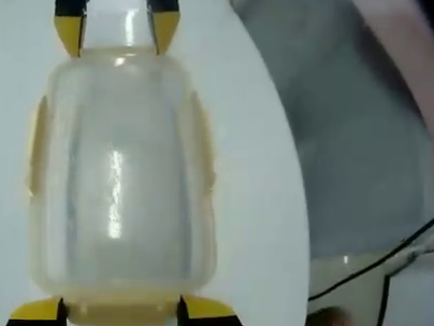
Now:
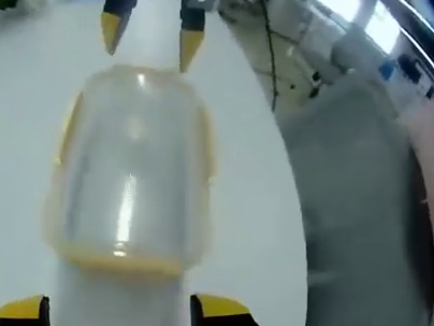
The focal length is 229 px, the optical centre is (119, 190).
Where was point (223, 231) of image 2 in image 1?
[190, 58]
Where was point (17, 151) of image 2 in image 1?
[31, 41]
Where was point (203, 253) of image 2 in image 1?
[175, 69]
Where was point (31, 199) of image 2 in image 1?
[44, 60]
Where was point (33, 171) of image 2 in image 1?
[44, 47]
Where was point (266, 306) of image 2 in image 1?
[244, 109]
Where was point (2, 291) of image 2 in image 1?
[22, 117]
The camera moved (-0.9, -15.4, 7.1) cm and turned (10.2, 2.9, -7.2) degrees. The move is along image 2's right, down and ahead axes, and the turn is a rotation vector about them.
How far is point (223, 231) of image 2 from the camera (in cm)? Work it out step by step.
In image 1: (190, 58)
Lens distortion: too large to triangulate
Depth by eye ≈ 21.1 cm
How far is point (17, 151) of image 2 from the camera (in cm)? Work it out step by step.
In image 1: (31, 41)
Lens distortion: too large to triangulate
Depth by eye ≈ 24.7 cm
